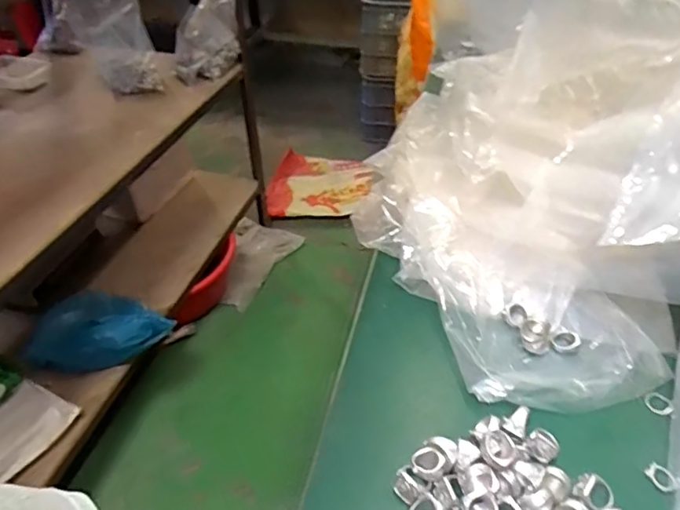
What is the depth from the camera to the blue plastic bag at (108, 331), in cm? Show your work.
Edges: (43, 314), (164, 337)
True size across the line of sight ≈ 26.7 cm
Apparent size = √((164 − 43)² + (337 − 314)²) = 123 px
Focal length ≈ 540 px
Depth = focal length × true size / apparent size = 540 × 26.7 / 123 = 117.2 cm
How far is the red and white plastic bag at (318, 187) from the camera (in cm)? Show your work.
Edges: (267, 183), (371, 183)
True size across the line of sight ≈ 37.6 cm
Apparent size = 371 − 267 = 104 px
Depth = focal length × true size / apparent size = 540 × 37.6 / 104 = 195.2 cm
